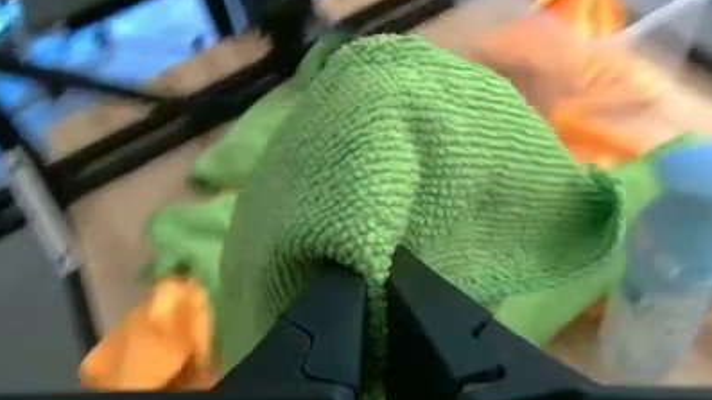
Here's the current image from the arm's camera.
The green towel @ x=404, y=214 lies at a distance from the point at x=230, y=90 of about 730 mm.
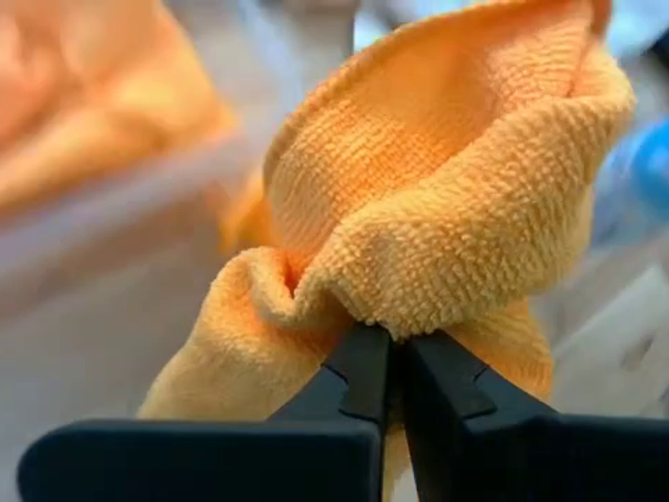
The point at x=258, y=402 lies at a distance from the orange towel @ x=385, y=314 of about 42 mm.
